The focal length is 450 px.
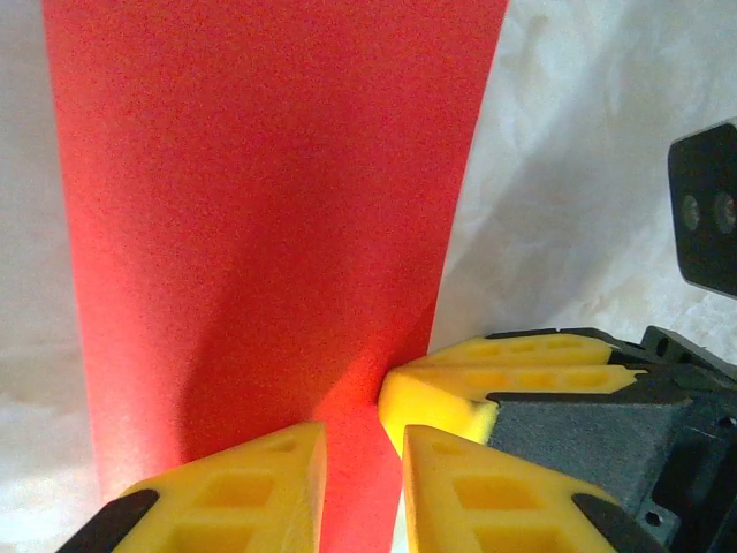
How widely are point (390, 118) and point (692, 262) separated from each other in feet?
0.31

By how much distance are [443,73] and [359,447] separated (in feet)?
0.34

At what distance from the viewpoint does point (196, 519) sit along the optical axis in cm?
5.8

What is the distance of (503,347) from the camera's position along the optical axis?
13.8cm

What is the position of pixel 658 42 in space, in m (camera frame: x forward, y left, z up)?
(0.152, -0.101, 0.081)

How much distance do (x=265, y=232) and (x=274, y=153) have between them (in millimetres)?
16

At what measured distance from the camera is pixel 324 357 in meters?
0.11

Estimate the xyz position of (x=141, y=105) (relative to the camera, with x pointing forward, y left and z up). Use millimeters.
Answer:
(72, 35, 28)

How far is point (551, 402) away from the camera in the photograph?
9.5 centimetres

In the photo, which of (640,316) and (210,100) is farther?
(640,316)

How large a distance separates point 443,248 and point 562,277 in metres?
0.07

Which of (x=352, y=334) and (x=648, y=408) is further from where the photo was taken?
(x=352, y=334)

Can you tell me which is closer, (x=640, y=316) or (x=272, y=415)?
(x=272, y=415)

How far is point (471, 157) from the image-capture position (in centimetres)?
12.0

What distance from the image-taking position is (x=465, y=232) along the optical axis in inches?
5.09

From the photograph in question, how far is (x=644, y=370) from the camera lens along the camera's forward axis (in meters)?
0.11

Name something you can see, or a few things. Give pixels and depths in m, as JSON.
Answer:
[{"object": "paper", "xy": [266, 207], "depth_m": 0.090}]

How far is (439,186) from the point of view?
0.382 feet
